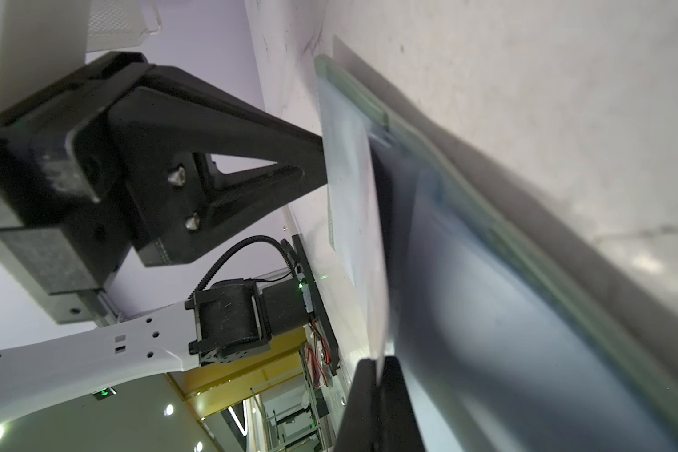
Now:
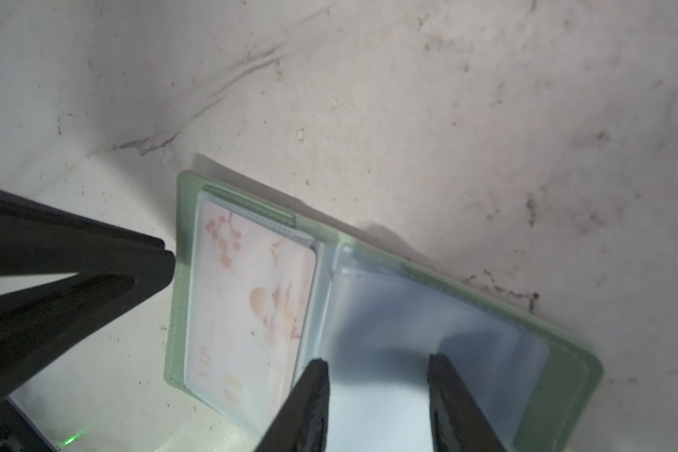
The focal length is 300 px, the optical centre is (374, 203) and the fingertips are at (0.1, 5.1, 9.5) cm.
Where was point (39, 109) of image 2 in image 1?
[278, 33]
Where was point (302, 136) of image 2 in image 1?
out of view
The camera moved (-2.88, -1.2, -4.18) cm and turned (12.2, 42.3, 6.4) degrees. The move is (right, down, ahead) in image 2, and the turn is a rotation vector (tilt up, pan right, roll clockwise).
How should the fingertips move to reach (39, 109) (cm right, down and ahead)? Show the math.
In image 1: (278, 33)
Lens distortion: small
Corrected for the turn = (278, 33) rotated by (-12.2, -42.3, -6.4) degrees = (-130, 44)
Disparity in x = -130 − 39 = -169 px
Pixels from centre = -130 − 374 = -504 px
Depth = (focal length × move right − pixels from centre × move ahead) / disparity = (300 × (-2.88) − (-504) × (-4.18)) / (-169) = (-864 − 2106.72) / (-169) = -2970.72 / (-169) = 17.6 cm
Right of the camera ≈ -19.8 cm
Down from the camera ≈ -5.2 cm
Offset = (right, down, depth) − fingertips = (-19.8, -5.2, 17.6) − (0.1, 5.1, 9.5) = (-19.9, -10.3, 8.1) cm
Would the fingertips close on that exact spot? no
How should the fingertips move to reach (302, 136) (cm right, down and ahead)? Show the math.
In image 1: out of view, so can't triangulate
Estimated depth ≈ 10.7 cm
Right of the camera ≈ -2.6 cm
Down from the camera ≈ -2.2 cm
Offset = (right, down, depth) − fingertips = (-2.6, -2.2, 10.7) − (0.1, 5.1, 9.5) = (-2.7, -7.3, 1.2) cm
Would the fingertips close on that exact spot? no
